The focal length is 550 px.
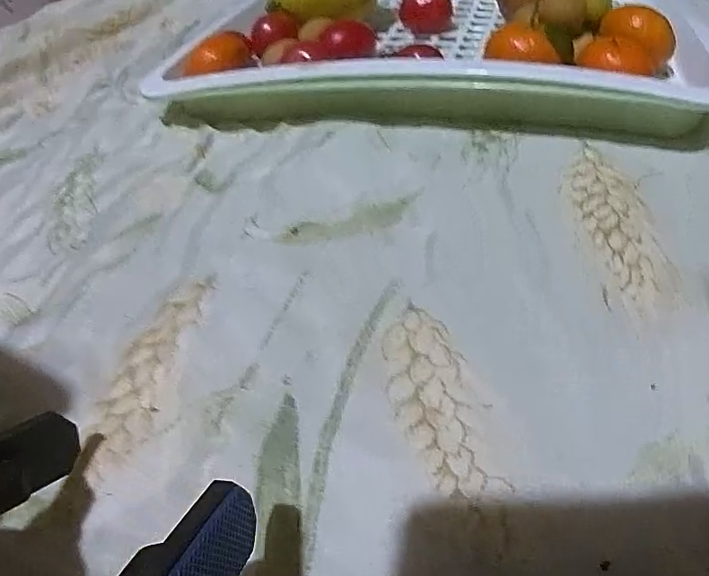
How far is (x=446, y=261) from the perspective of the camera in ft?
0.605

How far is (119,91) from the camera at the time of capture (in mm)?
352

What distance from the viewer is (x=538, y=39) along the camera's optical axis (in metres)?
0.227

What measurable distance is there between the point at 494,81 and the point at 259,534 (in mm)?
190

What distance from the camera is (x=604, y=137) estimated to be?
0.743 feet

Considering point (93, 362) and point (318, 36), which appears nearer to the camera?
point (93, 362)

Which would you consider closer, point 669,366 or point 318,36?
point 669,366

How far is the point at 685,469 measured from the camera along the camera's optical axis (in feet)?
0.377

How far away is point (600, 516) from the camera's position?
113 mm

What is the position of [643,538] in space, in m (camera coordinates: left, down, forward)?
(-0.065, 0.059, 0.106)

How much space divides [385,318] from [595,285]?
2.69 inches

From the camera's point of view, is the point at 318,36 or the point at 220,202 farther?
the point at 318,36

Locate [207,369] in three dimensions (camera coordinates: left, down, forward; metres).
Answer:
(0.046, 0.024, 0.166)

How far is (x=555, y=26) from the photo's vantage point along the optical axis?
23.2cm

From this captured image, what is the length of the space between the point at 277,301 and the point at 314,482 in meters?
0.066

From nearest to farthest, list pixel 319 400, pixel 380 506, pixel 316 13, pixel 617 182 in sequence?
pixel 380 506, pixel 319 400, pixel 617 182, pixel 316 13

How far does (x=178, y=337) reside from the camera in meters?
0.177

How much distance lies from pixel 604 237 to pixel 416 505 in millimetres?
117

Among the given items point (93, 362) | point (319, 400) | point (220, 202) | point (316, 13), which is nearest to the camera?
point (319, 400)

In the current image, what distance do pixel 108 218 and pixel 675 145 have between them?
0.263m

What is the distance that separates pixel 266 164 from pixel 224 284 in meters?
0.077

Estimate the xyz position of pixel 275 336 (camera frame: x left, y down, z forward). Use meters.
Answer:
(0.025, 0.014, 0.171)

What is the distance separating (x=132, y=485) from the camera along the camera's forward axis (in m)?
0.143
